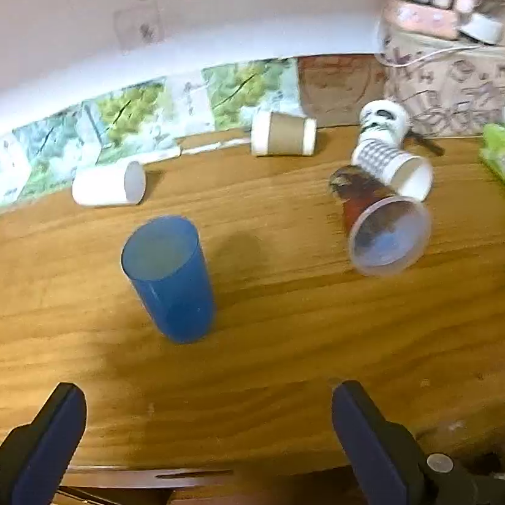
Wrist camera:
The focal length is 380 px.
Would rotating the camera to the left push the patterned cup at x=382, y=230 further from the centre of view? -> yes
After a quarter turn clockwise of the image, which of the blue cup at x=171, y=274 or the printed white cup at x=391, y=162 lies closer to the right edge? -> the printed white cup
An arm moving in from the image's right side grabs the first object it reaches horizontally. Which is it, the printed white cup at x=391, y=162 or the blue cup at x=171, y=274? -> the printed white cup
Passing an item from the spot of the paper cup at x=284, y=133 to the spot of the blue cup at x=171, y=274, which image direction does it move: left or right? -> left
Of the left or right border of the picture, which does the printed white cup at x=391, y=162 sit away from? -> left
